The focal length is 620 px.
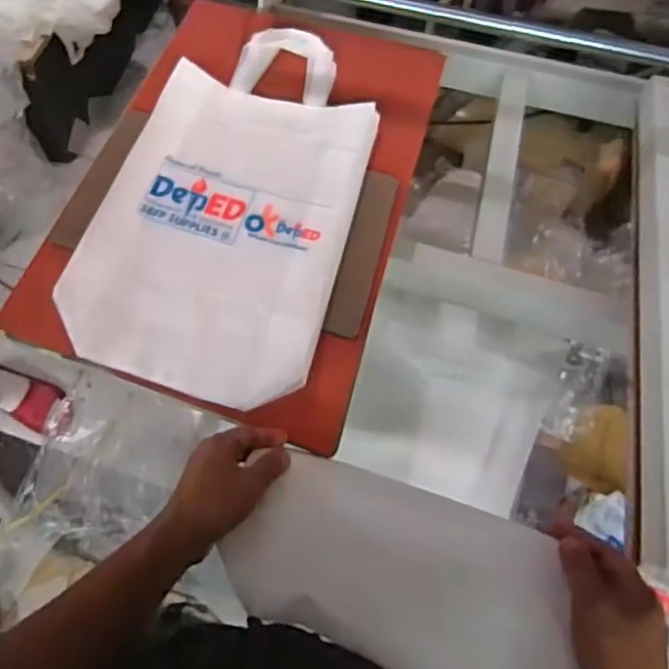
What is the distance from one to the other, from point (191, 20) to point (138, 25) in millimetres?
1273

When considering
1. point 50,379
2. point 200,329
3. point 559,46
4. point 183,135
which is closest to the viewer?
point 200,329

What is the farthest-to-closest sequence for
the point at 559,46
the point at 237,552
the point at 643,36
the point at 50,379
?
the point at 643,36, the point at 50,379, the point at 559,46, the point at 237,552

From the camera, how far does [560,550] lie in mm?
611

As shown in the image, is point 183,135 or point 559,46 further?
point 559,46

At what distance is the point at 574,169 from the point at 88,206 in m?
1.270

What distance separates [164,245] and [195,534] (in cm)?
33.6

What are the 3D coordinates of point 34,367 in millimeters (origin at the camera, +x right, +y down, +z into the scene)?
(-730, 75, 1445)

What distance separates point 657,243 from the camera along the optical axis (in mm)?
761

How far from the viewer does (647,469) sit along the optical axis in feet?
2.247

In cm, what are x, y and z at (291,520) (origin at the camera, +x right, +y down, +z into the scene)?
(-4.4, 15.4, 58.7)

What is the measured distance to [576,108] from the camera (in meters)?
1.000

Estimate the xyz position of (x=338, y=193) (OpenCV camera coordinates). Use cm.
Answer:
(0.3, -17.8, 75.6)

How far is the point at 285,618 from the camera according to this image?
1.822ft

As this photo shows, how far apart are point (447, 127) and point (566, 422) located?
1038 mm

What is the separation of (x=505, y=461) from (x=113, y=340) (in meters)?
0.599

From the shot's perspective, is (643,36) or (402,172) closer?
(402,172)

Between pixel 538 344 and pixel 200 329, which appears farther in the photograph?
pixel 538 344

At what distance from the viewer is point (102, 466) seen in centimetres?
141.9

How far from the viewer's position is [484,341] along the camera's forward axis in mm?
1049

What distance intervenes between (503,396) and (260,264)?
18.27 inches

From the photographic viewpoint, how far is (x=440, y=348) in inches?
41.37

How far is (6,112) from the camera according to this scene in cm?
135.5
